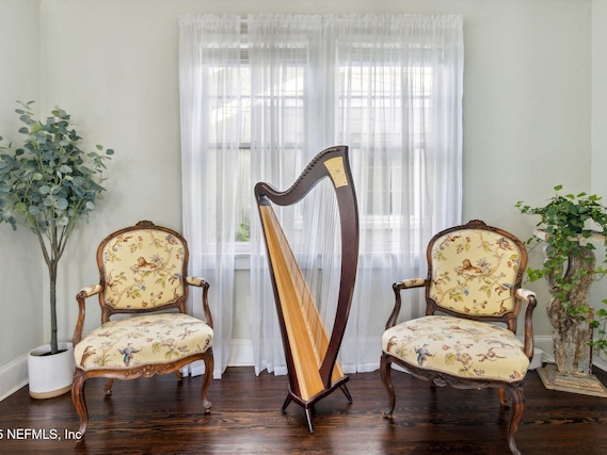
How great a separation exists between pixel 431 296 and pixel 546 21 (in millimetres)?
2134

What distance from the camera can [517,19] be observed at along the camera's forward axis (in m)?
2.61

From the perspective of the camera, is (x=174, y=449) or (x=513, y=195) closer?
(x=174, y=449)

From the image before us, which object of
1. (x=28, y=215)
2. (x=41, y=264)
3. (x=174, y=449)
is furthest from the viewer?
(x=41, y=264)

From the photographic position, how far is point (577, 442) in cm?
175

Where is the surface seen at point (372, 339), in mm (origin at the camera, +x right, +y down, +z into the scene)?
(489, 789, 2603)

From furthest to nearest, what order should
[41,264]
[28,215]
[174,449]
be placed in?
1. [41,264]
2. [28,215]
3. [174,449]

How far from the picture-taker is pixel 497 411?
203 centimetres

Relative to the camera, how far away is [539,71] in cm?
263

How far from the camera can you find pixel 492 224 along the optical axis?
2.67 metres

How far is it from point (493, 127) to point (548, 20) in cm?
84

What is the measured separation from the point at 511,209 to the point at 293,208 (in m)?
1.59

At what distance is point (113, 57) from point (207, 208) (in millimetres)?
1247

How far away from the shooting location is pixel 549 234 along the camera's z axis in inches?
86.2

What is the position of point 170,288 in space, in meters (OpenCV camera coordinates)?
(-0.84, 0.38, 2.34)

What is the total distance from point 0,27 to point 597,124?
13.0 ft

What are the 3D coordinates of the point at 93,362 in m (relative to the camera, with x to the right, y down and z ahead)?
(-1.01, 0.65, 1.79)

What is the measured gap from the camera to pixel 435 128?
99.0 inches

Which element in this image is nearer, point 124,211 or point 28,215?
point 28,215

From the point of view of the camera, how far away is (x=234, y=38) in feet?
8.18

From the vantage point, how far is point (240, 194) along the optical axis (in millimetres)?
2561

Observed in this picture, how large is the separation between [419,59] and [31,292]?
3063mm
